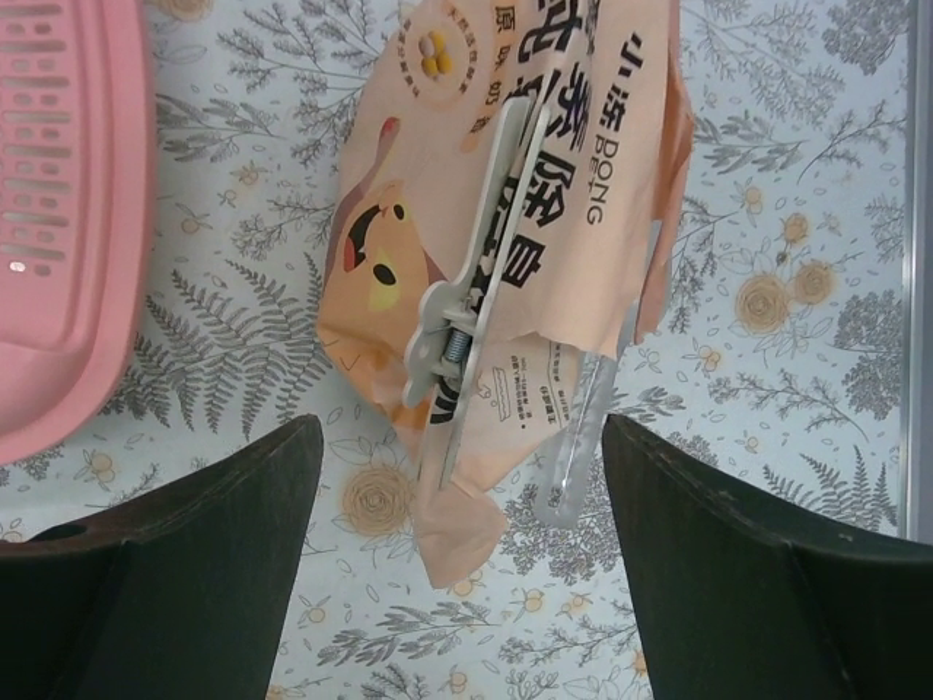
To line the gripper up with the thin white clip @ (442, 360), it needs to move 7 millimetres left.
